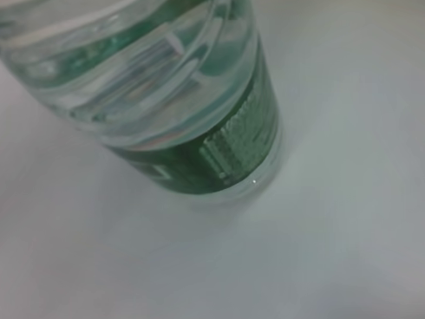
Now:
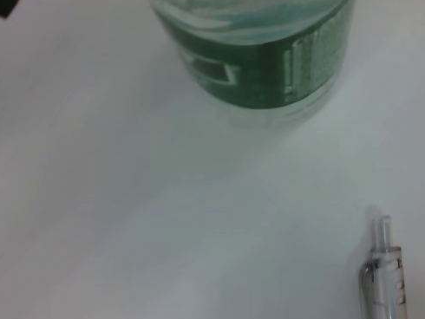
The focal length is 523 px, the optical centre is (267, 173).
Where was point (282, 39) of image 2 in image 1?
[191, 140]
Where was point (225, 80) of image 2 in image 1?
[161, 176]
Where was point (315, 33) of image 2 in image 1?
[222, 130]
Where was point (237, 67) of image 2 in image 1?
[163, 165]
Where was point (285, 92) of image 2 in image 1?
[221, 177]
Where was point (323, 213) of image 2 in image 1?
[285, 280]
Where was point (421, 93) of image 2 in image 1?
[361, 154]
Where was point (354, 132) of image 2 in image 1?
[304, 199]
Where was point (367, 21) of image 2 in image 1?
[303, 96]
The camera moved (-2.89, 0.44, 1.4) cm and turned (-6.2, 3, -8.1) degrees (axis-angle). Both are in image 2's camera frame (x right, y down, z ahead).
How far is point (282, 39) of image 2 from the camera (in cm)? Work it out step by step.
Same point in image 1: (191, 140)
Lens distortion: small
With the camera's turn undone = (191, 140) rotated by (6.2, -3, 8.1) degrees = (171, 70)
Shift in x = 171 - 282 = -111 px
Pixels from centre = 171 - 267 = -96 px
Depth = (focal length * move right - pixels from centre * move ahead) / shift = (523 * (-2.89) - (-96) * 1.4) / (-111) = (-1511.47 - (-134.4)) / (-111) = -1377.07 / (-111) = 12.4 cm
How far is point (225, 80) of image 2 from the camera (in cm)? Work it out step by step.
Same point in image 1: (161, 176)
Lens distortion: small
With the camera's turn undone = (161, 176) rotated by (6.2, -3, 8.1) degrees = (136, 102)
Shift in x = 136 - 225 = -89 px
Pixels from centre = 136 - 267 = -131 px
Depth = (focal length * move right - pixels from centre * move ahead) / shift = (523 * (-2.89) - (-131) * 1.4) / (-89) = (-1511.47 - (-183.4)) / (-89) = -1328.07 / (-89) = 14.9 cm
